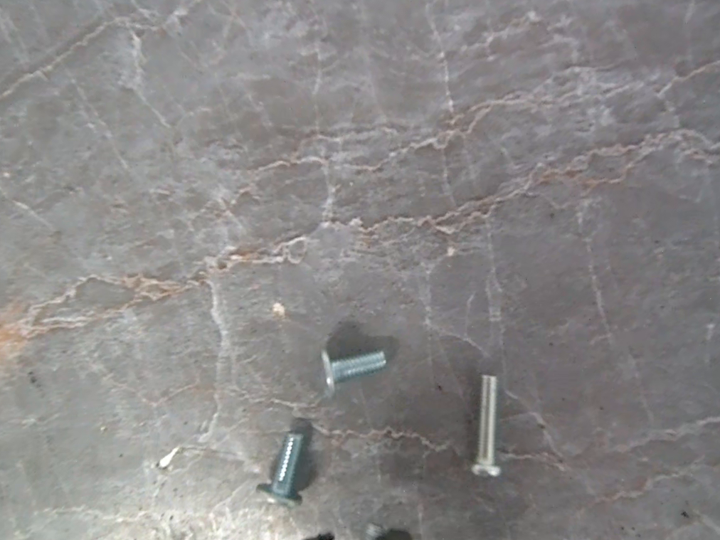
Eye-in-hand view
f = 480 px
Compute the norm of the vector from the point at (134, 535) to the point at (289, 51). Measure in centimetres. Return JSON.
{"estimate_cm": 12.5}

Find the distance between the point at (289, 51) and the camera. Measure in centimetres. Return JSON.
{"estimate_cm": 12.4}

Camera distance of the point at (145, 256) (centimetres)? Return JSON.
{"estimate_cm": 12.5}

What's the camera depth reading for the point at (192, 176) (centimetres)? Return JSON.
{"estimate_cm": 12.5}

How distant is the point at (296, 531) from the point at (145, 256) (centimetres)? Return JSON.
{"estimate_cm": 7.8}

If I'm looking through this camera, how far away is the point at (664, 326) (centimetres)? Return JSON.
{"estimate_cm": 11.4}

